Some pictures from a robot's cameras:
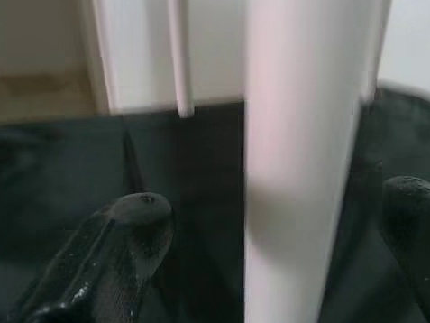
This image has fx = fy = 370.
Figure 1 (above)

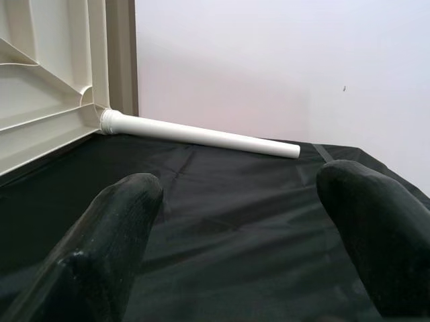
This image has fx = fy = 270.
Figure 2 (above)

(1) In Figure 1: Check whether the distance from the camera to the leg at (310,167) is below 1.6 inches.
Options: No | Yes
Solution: No
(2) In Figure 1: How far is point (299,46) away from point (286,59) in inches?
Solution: 0.2 inches.
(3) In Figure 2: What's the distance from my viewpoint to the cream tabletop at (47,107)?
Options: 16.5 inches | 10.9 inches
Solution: 16.5 inches
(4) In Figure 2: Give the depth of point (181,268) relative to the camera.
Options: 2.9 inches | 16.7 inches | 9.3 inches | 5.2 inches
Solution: 9.3 inches
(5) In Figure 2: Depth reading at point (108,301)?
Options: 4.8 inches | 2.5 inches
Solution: 2.5 inches
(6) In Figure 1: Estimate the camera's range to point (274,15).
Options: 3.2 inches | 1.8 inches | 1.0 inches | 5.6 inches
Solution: 3.2 inches
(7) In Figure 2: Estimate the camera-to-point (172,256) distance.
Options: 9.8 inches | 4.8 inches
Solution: 9.8 inches
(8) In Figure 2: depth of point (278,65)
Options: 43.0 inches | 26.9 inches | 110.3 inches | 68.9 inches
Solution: 26.9 inches
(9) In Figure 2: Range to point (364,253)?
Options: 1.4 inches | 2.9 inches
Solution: 2.9 inches
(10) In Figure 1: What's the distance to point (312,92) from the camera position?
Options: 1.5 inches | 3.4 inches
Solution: 3.4 inches
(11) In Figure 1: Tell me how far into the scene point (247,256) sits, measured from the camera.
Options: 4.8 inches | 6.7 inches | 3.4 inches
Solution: 4.8 inches
